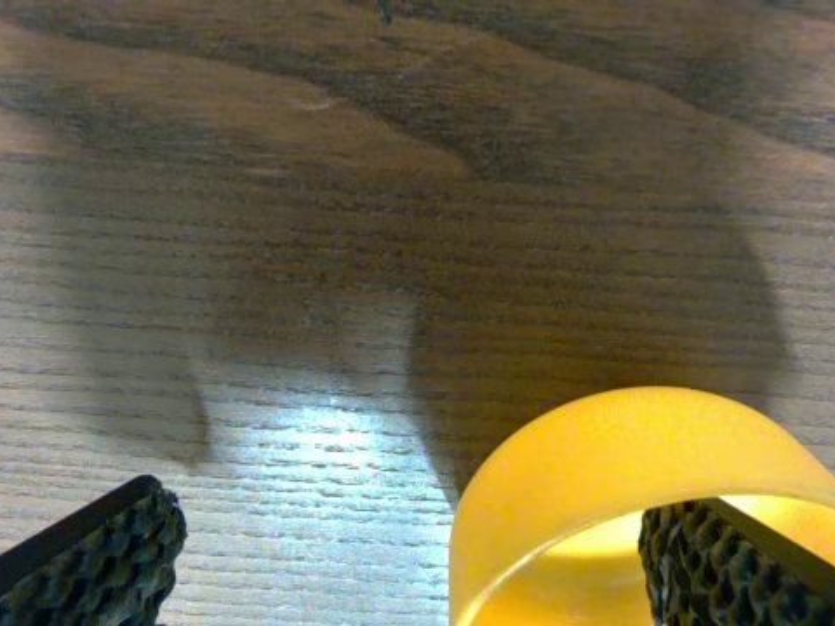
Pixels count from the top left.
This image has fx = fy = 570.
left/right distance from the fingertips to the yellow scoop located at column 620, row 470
right: 2.8cm
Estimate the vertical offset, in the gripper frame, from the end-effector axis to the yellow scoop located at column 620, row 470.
up: 2.1cm
